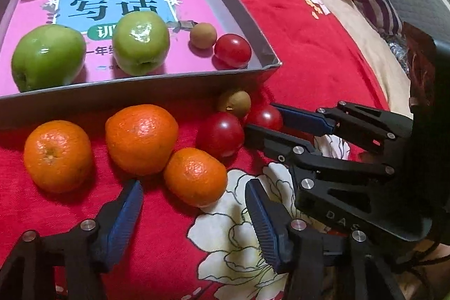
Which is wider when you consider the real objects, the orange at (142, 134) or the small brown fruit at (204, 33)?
the orange
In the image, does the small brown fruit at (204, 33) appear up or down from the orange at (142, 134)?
up
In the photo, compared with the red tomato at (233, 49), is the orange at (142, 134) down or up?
down
